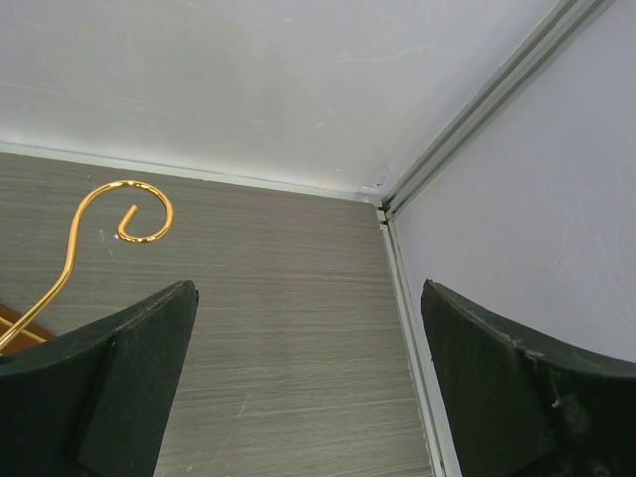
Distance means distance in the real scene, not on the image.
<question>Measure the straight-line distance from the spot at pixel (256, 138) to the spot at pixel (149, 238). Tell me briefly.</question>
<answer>Straight line: 201mm.</answer>
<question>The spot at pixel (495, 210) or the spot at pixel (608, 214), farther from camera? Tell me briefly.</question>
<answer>The spot at pixel (495, 210), it's more distant.</answer>
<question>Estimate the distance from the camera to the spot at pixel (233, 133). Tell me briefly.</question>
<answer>Roughly 541mm from the viewpoint.</answer>
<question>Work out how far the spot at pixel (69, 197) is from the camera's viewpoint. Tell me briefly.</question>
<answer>It's about 485mm away.</answer>
